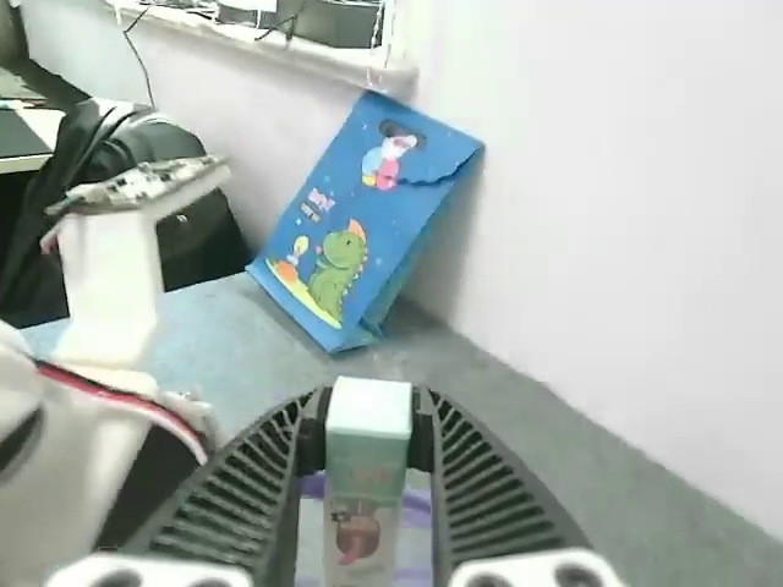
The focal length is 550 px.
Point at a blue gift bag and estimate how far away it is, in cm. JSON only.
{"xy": [361, 225], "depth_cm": 61.1}
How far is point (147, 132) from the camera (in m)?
0.785
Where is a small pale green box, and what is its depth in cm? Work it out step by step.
Position in the image: (368, 446)
Endpoints: (325, 481), (404, 485)
Apparent span = sqrt((404 - 325)^2 + (485 - 481)^2) = 79 px
Real span ≈ 1.8 cm
Depth = focal length * real span / apparent span = 550 * 1.8 / 79 = 12.5 cm
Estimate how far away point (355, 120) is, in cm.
65.8
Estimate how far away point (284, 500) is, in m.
0.088
